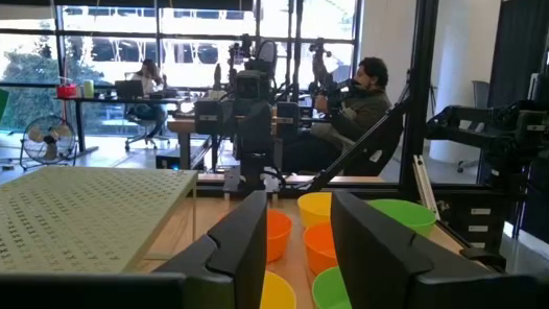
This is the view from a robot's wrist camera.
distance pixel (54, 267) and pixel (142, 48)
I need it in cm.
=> About 412.9 centimetres.
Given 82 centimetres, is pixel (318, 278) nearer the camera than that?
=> Yes.
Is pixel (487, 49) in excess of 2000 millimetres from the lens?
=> Yes.
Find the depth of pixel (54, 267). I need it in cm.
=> About 23.2 centimetres.
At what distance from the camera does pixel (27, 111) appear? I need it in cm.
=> About 411.5 centimetres.
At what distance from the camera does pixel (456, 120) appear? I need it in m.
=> About 0.826 metres.
